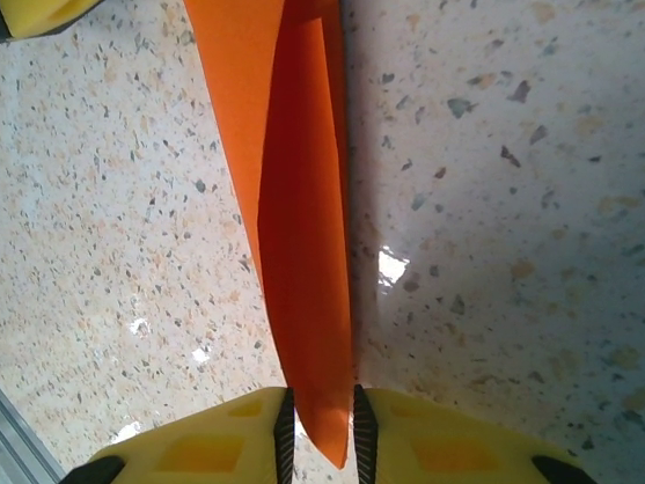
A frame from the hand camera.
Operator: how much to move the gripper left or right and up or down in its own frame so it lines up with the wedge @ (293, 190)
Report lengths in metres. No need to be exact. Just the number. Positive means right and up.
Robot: (-0.01, 0.04)
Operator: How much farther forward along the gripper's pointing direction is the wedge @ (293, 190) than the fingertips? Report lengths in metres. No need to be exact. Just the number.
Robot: 0.02
